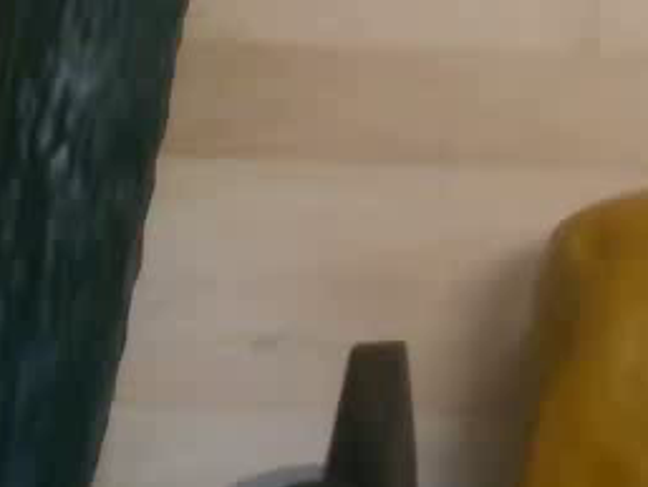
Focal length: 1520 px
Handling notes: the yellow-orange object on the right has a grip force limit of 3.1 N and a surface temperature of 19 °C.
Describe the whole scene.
A pale wooden surface with darker bands fills most of the view. A long, dark green, bumpy object runs down the left side, and a rounded yellow-orange object is cut off at the right edge. A dark, tapered piece, probably part of the gripper, pokes up from the bottom.
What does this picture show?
It is a blurry close view of a light wooden surface with a long dark green object on the left, a yellow-orange object on the right and a dark tapered piece at the bottom.
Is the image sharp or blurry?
Blurry and slightly dim
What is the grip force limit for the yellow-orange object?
3.1 N
Relative to the camera, is the surface at (591, 394) nearer than the surface at (16, 430)? Return JSON.
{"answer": true}
